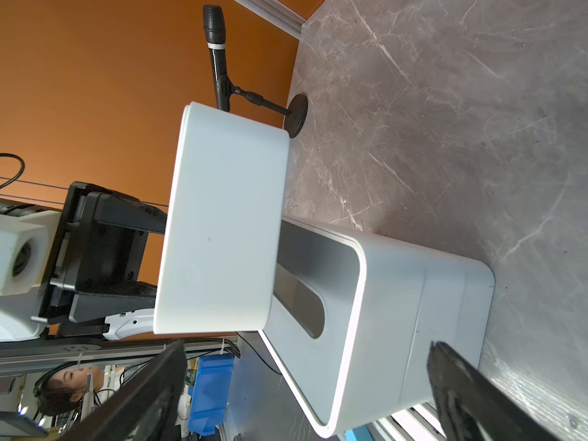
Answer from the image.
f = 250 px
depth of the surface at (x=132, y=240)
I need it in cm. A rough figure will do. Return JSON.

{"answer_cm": 24}

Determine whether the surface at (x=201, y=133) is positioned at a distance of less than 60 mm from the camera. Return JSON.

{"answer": false}

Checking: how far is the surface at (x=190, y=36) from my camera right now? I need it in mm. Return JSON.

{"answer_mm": 701}

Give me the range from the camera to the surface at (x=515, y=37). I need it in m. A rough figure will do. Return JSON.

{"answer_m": 0.25}

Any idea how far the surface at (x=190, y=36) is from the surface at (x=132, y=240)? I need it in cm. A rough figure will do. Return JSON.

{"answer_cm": 69}

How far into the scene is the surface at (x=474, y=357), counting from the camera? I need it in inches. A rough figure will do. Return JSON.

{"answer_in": 9}

